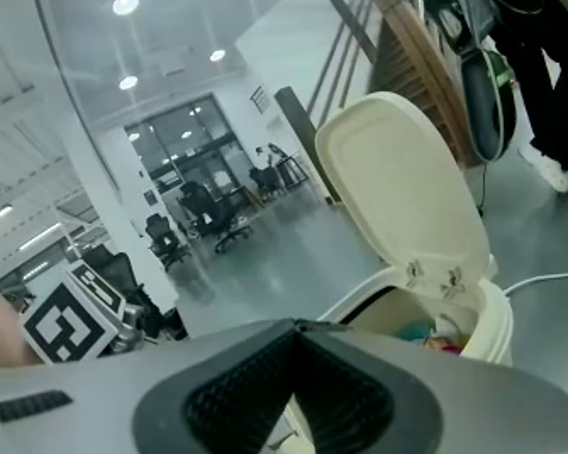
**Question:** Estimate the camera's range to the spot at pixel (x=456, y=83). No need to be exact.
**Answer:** roughly 4 ft

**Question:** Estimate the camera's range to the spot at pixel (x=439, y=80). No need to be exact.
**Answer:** roughly 4 ft

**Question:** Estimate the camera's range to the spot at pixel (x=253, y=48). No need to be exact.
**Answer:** roughly 8 ft

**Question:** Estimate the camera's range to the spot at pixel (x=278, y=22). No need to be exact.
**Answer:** roughly 8 ft

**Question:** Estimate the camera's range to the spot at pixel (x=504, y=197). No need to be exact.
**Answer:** roughly 3 ft

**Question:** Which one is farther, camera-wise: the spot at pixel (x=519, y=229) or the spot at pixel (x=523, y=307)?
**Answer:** the spot at pixel (x=519, y=229)

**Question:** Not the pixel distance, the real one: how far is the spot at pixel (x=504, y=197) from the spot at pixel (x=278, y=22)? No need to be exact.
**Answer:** roughly 10 ft

